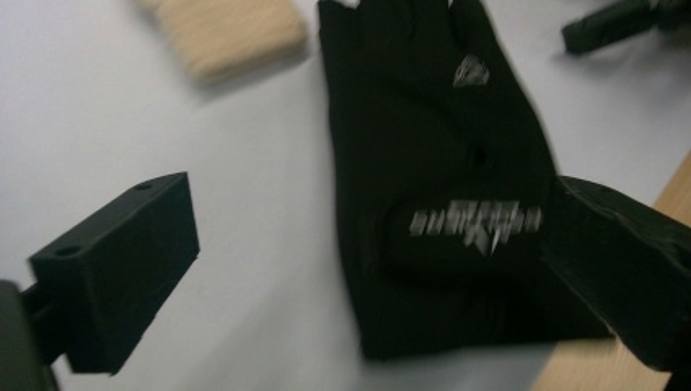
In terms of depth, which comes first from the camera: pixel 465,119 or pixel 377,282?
pixel 377,282
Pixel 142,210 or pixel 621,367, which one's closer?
pixel 142,210
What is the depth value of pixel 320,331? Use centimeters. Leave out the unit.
15.0
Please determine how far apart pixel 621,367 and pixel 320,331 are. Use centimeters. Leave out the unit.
13.0
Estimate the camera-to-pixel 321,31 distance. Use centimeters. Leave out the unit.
20.2
